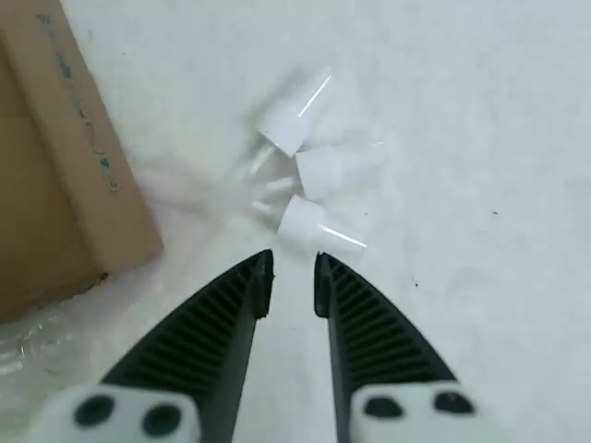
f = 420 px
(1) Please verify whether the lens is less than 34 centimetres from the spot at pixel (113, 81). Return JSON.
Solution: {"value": true}
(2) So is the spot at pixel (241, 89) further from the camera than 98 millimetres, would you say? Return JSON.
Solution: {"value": true}
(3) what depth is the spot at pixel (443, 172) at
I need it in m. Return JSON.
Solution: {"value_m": 0.217}
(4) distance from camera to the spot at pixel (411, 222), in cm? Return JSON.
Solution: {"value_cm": 22.0}
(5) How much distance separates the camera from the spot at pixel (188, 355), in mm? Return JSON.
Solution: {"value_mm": 92}
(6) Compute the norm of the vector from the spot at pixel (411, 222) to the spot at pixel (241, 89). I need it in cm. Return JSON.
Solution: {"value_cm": 11.6}
